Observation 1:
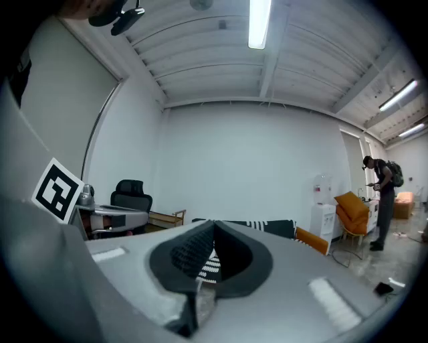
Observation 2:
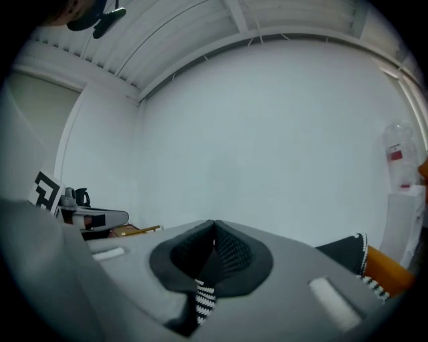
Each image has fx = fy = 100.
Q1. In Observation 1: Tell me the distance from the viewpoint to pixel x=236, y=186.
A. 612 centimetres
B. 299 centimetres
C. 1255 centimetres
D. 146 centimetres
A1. D

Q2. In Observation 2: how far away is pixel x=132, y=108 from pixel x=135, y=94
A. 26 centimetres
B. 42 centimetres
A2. A

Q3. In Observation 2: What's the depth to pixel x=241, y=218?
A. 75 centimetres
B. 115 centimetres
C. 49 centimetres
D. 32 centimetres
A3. C

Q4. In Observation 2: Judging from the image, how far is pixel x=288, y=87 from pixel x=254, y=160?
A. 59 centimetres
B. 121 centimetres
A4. A

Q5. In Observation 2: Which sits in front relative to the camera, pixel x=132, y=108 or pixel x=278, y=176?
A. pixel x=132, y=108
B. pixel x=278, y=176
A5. B

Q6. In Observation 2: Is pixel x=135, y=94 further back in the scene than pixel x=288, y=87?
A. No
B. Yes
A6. B

